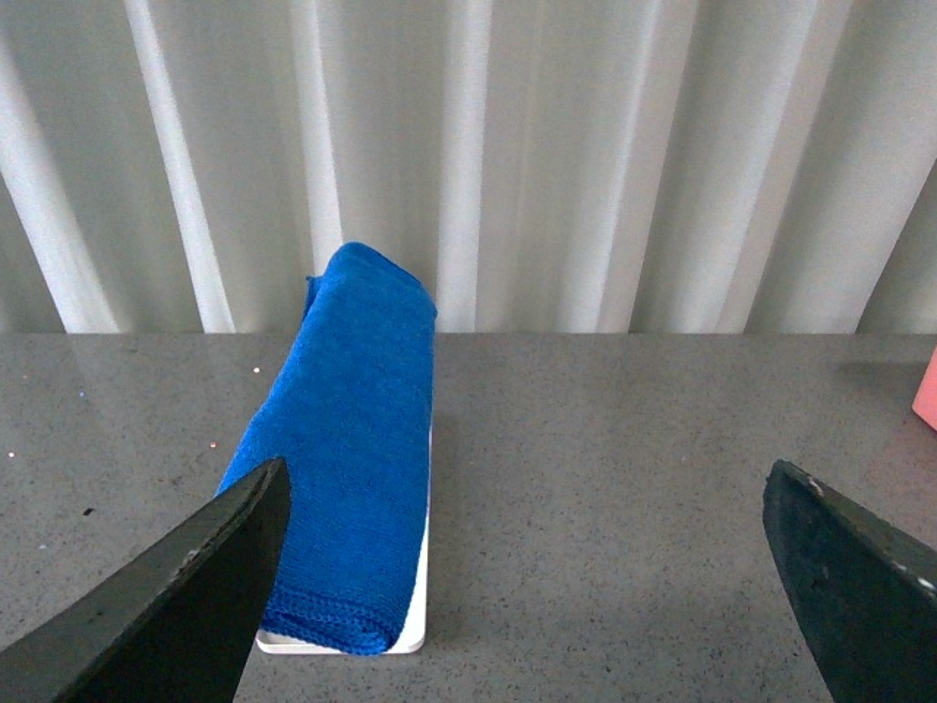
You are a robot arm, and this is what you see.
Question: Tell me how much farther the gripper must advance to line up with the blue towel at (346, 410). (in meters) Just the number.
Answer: 0.163

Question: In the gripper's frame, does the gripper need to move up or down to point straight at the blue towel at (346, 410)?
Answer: down

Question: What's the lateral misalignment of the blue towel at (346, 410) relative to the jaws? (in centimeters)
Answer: 6.9 to the left

